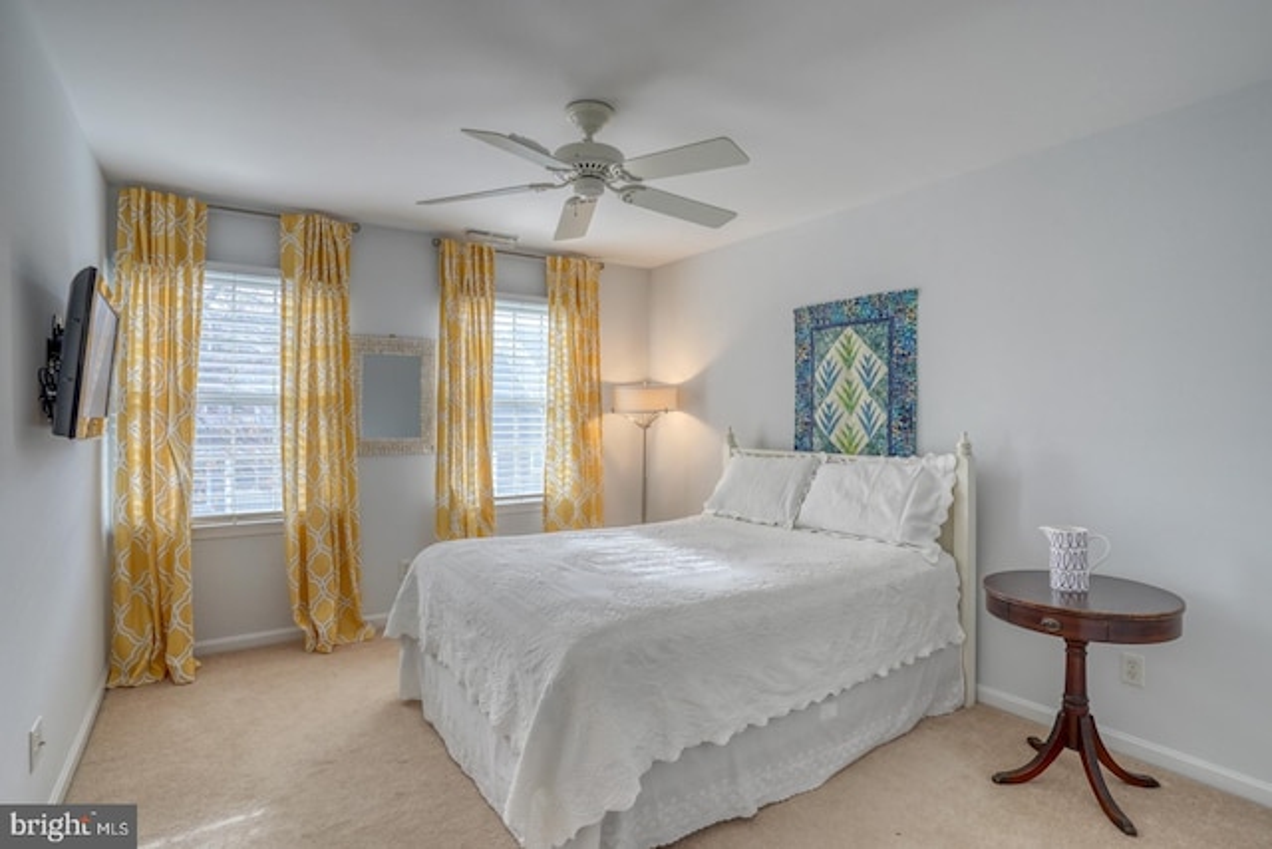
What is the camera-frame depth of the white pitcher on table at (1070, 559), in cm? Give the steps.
Edges: (1048, 550), (1110, 550)
Actual size across the view: about 23.2 cm
Apparent size = 1110 - 1048 = 62 px
Focal length: about 670 px
Depth = focal length * actual size / apparent size = 670 * 23.2 / 62 = 250.7 cm
